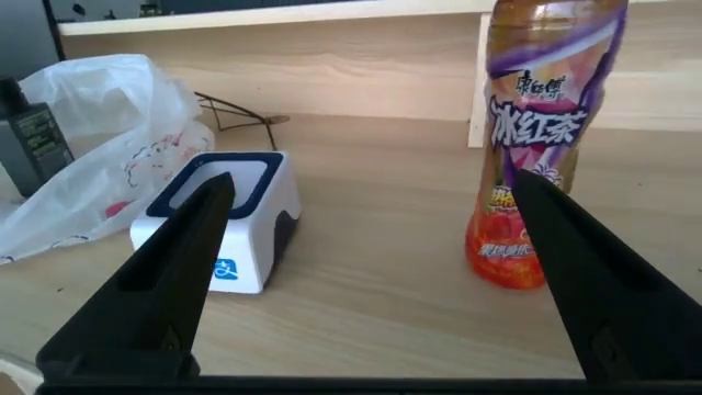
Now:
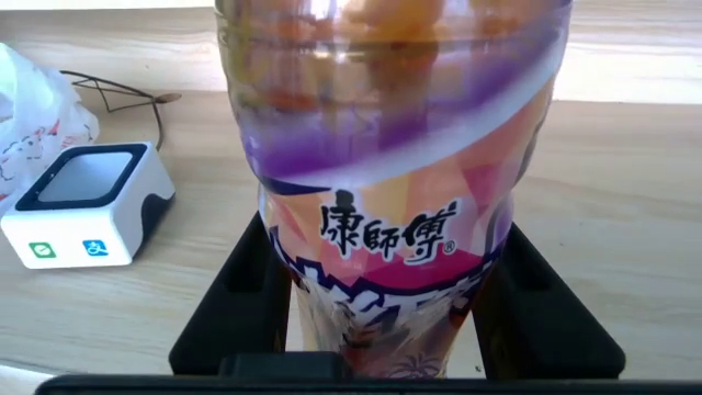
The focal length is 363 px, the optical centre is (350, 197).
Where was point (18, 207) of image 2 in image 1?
[148, 213]
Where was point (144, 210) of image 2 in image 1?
[276, 228]
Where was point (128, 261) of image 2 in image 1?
[259, 289]
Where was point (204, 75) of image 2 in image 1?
[317, 98]
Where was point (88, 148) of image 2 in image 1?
[219, 155]
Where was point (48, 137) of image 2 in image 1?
[171, 147]
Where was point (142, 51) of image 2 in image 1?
[257, 73]
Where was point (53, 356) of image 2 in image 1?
out of view
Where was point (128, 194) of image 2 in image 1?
[266, 206]
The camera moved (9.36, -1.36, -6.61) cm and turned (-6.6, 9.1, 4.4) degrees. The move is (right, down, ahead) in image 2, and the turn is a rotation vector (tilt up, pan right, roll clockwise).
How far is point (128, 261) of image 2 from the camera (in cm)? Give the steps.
Match in image 1: (259, 289)
Lens distortion: small
Corrected for the turn = (259, 289) rotated by (6.6, -9.1, -4.4) degrees = (204, 258)
Disparity in x = 204 - 128 = 76 px
Pixels from centre = 204 - 350 = -146 px
Depth = (focal length * move right - pixels from centre * move ahead) / disparity = (363 * 9.36 - (-146) * (-6.61)) / 76 = (3397.68 - 965.06) / 76 = 2432.62 / 76 = 32.0 cm
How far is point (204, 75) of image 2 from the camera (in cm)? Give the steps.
Match in image 1: (317, 98)
Lens distortion: small
Corrected for the turn = (317, 98) rotated by (6.6, -9.1, -4.4) degrees = (245, 53)
Disparity in x = 245 - 204 = 41 px
Pixels from centre = 245 - 350 = -105 px
Depth = (focal length * move right - pixels from centre * move ahead) / disparity = (363 * 9.36 - (-105) * (-6.61)) / 41 = (3397.68 - 694.05) / 41 = 2703.63 / 41 = 65.9 cm
